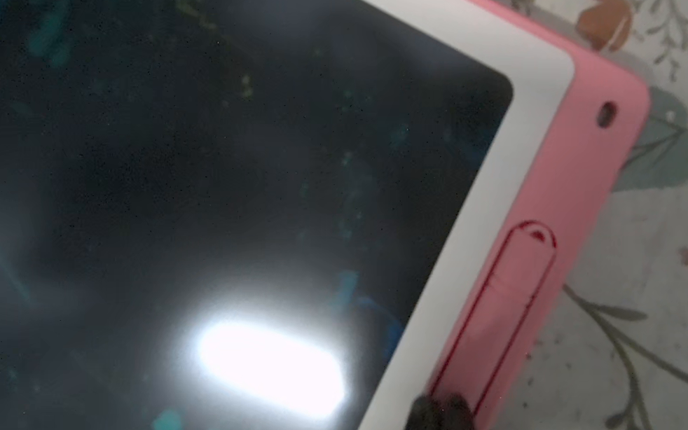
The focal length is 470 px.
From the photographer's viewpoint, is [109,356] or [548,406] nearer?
[548,406]

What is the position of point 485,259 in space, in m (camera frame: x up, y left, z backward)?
(-0.008, -0.028, -0.090)

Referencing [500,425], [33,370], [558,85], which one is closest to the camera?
[558,85]

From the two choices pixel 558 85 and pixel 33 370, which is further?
pixel 33 370

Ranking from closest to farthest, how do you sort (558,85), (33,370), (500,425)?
(558,85)
(500,425)
(33,370)

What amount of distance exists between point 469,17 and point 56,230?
0.317 ft

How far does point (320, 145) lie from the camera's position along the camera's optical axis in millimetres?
96

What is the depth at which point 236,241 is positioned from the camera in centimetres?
10.5

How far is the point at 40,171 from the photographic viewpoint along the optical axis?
0.379ft

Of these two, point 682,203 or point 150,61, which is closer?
point 682,203

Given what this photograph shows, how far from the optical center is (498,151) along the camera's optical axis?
0.283 feet

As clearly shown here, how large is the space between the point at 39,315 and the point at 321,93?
0.257ft

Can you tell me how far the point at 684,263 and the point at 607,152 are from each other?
2.8 cm

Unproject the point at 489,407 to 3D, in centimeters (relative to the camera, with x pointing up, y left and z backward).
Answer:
(-3.6, -3.0, -9.6)

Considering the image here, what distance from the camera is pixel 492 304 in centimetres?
9.1

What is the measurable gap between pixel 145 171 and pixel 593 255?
0.093 meters

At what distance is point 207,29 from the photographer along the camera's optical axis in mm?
99

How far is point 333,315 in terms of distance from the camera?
0.102 m

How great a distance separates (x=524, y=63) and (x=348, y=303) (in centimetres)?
5.7

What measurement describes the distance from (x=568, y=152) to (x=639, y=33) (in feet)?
0.086

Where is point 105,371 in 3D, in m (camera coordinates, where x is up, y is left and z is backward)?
(-0.031, 0.049, -0.120)

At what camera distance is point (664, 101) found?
0.079 meters

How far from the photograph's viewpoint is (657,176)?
8.2cm
